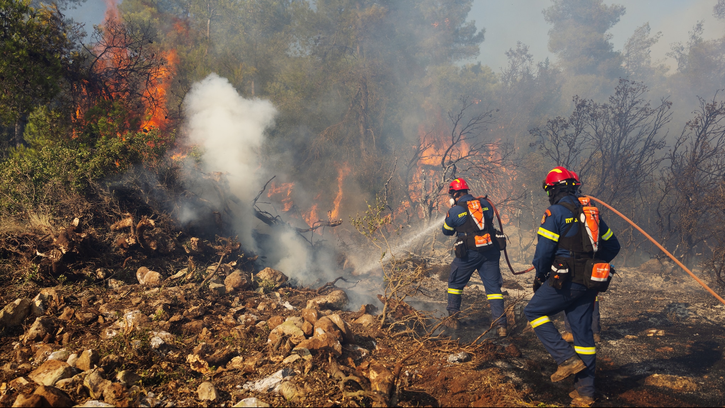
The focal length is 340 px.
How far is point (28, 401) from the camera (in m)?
2.297
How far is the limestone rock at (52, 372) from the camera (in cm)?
281.1
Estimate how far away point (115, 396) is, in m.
2.639
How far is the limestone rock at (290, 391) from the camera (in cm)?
286.7
